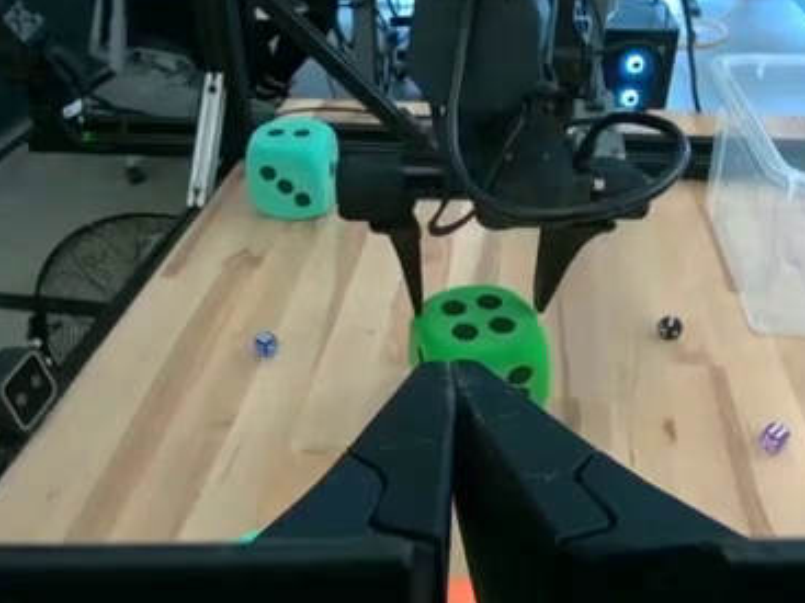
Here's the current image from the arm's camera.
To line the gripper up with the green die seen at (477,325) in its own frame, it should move 4.3 cm to the right and 14.0 cm down.
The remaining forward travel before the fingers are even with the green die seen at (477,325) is 32.9 cm.
